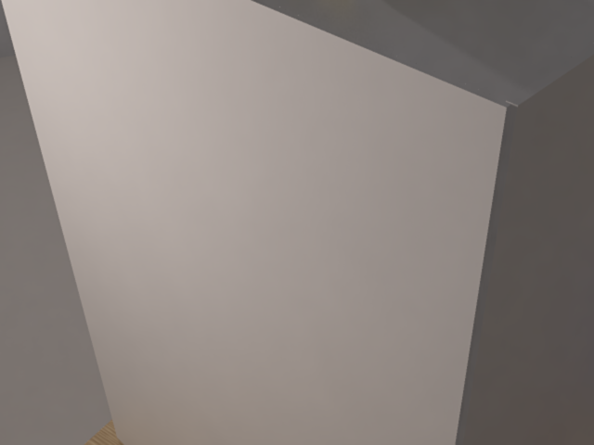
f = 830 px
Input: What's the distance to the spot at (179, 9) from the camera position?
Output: It's about 17.4 inches away.
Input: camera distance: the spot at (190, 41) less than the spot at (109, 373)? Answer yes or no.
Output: Yes.
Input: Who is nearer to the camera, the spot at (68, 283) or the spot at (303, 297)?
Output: That would be the spot at (303, 297).
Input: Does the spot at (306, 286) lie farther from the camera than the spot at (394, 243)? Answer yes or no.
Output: Yes.
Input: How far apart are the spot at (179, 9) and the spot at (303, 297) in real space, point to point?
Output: My estimate is 7.0 inches.
